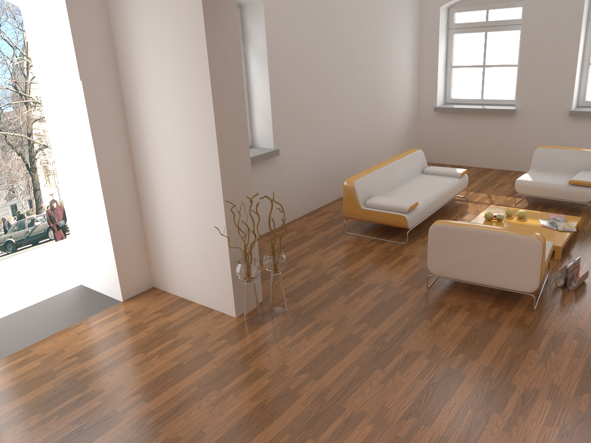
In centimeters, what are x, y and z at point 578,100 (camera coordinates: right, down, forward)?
(434, -185, 784)

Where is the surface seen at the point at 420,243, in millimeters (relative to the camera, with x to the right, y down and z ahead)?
(1390, 241, 5695)

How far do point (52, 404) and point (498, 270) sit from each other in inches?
137

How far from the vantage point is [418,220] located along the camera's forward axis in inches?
228

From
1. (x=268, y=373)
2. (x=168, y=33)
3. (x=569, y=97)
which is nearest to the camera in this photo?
(x=268, y=373)

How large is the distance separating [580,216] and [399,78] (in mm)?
3597

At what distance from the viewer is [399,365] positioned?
3597 mm

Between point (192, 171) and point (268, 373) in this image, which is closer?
point (268, 373)

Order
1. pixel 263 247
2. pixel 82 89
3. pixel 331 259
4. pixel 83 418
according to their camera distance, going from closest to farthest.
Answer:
pixel 83 418, pixel 82 89, pixel 331 259, pixel 263 247

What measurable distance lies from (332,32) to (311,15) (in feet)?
1.65

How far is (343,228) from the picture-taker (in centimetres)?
629

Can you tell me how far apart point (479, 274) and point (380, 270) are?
41.2 inches

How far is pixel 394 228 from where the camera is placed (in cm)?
619

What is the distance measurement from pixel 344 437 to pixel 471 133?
22.5 feet

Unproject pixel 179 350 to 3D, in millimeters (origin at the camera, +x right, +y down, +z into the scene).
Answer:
(-887, 994, 3925)

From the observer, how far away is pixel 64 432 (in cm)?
314

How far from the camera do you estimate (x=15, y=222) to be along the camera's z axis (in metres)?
5.96

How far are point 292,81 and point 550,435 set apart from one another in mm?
4663

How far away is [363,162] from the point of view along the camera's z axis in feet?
25.8

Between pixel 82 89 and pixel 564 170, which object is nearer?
pixel 82 89

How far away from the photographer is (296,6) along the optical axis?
606 centimetres

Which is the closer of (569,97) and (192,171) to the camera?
(192,171)

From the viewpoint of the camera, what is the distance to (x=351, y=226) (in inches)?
249
